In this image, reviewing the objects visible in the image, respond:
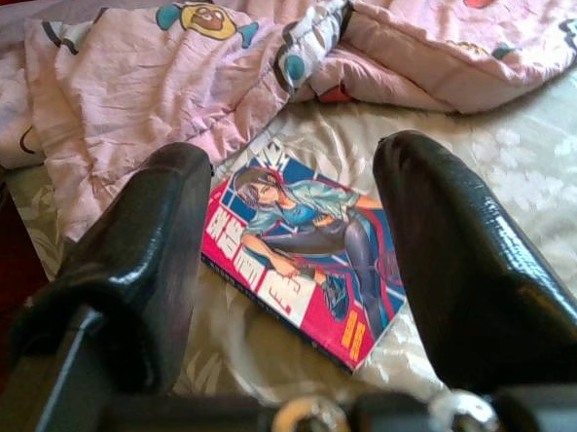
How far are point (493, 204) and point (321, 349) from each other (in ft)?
0.80

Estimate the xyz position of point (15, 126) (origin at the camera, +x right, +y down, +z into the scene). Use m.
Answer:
(-0.312, -0.103, 0.440)

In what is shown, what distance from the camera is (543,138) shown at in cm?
46.1

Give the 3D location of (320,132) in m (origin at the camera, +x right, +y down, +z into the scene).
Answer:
(0.037, -0.099, 0.463)

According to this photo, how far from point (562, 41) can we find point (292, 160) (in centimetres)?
45.1

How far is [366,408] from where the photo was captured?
4.9cm

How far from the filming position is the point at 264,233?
35.3cm

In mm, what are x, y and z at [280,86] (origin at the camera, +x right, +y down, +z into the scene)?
(-10, -151, 451)

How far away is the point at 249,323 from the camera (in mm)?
311

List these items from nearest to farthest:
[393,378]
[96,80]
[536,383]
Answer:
[536,383] < [393,378] < [96,80]

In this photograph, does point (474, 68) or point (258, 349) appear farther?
point (474, 68)

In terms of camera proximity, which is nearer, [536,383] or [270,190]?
[536,383]

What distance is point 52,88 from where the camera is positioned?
0.45 m

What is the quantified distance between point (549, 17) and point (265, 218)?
60.7cm

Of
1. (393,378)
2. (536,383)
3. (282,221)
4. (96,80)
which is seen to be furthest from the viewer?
(96,80)

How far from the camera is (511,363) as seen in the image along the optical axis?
68 mm

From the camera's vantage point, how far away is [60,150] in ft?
1.34

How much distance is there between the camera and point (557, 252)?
0.36 m

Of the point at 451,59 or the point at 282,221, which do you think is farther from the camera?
the point at 451,59

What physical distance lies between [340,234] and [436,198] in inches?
11.11

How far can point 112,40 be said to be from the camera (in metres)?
0.46

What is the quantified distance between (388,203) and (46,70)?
1.719 ft

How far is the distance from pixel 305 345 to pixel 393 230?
224mm
